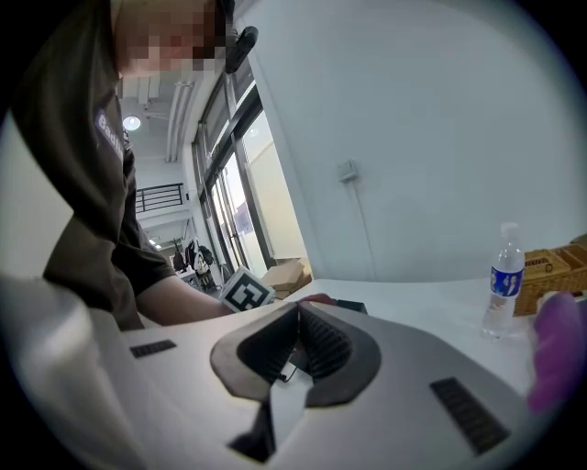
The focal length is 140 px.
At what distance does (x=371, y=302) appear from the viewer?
0.411 meters

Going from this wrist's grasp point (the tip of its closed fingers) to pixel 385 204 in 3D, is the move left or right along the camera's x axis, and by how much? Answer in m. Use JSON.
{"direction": "right", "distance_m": 0.380}

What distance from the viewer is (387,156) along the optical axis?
1.469 feet

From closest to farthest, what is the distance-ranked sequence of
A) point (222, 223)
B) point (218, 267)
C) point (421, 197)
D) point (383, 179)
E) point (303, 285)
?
1. point (421, 197)
2. point (383, 179)
3. point (303, 285)
4. point (222, 223)
5. point (218, 267)

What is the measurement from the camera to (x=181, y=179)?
339.1 cm

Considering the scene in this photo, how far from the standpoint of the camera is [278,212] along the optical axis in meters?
1.392

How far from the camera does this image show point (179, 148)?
299.7 centimetres

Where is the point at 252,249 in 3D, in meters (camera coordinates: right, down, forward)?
(-0.598, 0.222, 1.917)

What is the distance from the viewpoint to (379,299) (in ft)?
1.340

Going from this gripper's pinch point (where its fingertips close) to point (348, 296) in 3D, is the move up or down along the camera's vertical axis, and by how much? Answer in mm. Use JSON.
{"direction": "down", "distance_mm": 193}

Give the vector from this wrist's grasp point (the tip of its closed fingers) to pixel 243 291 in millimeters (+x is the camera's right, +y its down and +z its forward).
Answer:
(-71, 35, 89)

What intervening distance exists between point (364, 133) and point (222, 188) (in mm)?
2193

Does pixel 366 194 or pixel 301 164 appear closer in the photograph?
pixel 366 194

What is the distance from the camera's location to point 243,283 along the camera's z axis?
19.9cm

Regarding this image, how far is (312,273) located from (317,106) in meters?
0.937

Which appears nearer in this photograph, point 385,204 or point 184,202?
point 385,204

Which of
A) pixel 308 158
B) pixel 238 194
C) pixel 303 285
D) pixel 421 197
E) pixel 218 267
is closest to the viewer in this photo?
pixel 421 197

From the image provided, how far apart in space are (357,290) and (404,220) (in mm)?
341

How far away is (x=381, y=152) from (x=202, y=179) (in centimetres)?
350.6

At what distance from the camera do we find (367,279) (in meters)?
0.625

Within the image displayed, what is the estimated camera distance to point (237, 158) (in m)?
1.543

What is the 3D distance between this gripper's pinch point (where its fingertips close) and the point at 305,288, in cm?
61.4

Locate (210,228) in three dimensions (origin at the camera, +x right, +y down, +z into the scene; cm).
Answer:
(-206.6, -13.6, 309.7)

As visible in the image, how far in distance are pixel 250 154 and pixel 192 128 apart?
288.8cm

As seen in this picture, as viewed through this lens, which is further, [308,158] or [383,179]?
[308,158]

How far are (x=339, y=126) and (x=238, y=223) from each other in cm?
187.1

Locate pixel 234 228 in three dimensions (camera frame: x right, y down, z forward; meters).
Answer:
(-0.967, -0.089, 2.115)
